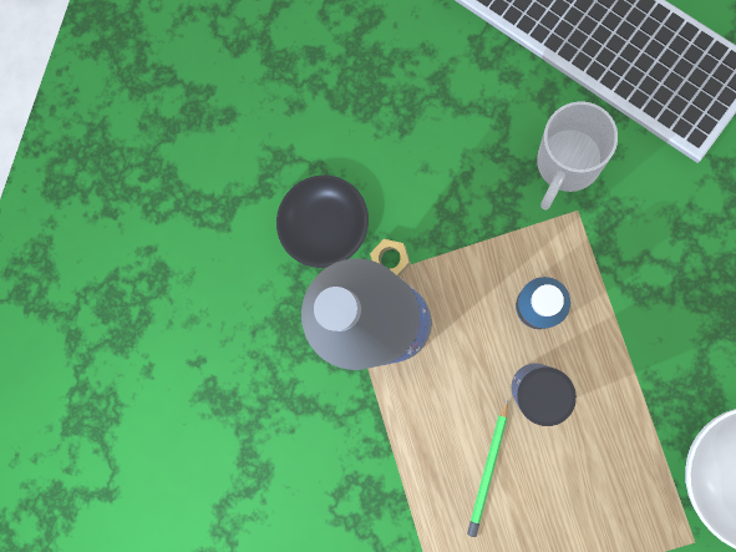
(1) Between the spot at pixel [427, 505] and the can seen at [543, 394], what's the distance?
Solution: approximately 21.8 cm
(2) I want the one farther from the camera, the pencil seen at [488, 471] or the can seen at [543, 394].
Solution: the pencil
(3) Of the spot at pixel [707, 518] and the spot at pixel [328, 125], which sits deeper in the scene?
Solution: the spot at pixel [328, 125]
